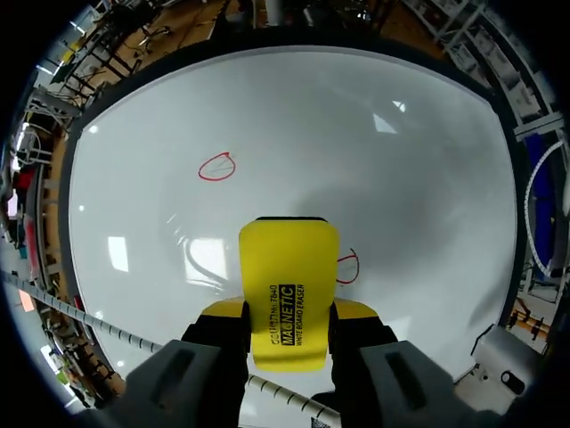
Is the spot at (275,160) in front of the yellow eraser at (287,295), as seen from the camera?
A: Yes B: No
Answer:
B: No
Along the viewing direction, how far away is the spot at (181,270)?
A: 0.088m B: 0.304m C: 0.163m D: 0.047m
Answer:
C: 0.163m
Which sits in front relative to the camera, the spot at (272,346) or the spot at (148,126)?
A: the spot at (148,126) B: the spot at (272,346)
Answer:
B: the spot at (272,346)
I'm trying to tell which is farther from the camera, the spot at (313,353) or the spot at (191,151).
A: the spot at (313,353) B: the spot at (191,151)
Answer:
B: the spot at (191,151)
